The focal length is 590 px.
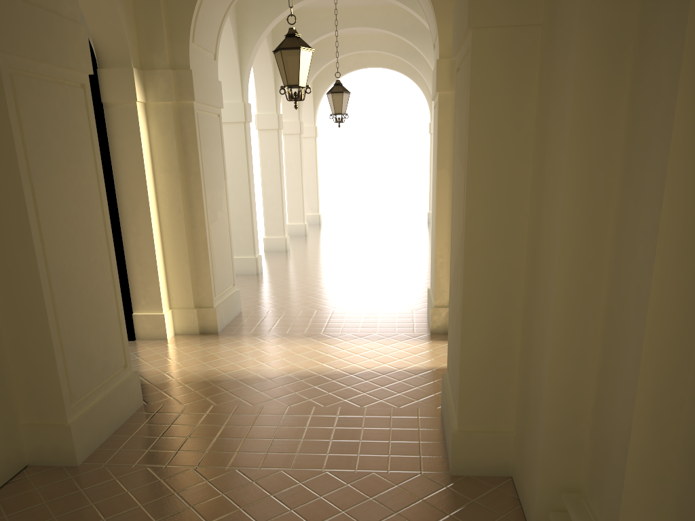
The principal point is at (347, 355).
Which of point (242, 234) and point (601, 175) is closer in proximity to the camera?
point (601, 175)

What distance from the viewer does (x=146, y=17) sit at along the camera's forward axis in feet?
27.7

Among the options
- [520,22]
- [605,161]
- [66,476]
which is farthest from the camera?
[66,476]

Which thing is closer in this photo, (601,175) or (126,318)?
(601,175)

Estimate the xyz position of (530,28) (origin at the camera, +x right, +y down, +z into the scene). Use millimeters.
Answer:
(1292, -2312, 4199)

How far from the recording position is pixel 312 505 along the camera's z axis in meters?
4.91

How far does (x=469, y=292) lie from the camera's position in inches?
190

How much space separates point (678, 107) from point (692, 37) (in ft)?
0.94

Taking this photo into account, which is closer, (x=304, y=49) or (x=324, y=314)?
(x=304, y=49)

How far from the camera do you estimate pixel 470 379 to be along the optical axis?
5.07 m

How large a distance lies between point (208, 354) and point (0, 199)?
13.7 ft

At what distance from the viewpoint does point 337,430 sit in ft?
20.5

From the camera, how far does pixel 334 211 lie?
105ft

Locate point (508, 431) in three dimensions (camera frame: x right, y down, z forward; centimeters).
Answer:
(140, 66, 518)

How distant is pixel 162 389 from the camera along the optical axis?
7.52 m

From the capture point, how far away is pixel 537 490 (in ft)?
13.9

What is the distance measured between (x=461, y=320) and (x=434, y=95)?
539cm

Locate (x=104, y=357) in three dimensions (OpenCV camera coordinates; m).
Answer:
(-2.55, 0.02, 6.25)

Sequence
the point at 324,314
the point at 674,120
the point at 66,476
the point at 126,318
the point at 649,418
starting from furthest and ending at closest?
the point at 324,314, the point at 126,318, the point at 66,476, the point at 649,418, the point at 674,120

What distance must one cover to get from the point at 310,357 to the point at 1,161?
184 inches

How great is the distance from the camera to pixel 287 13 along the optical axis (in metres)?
13.3

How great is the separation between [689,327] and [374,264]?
12973mm

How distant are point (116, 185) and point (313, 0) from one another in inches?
288
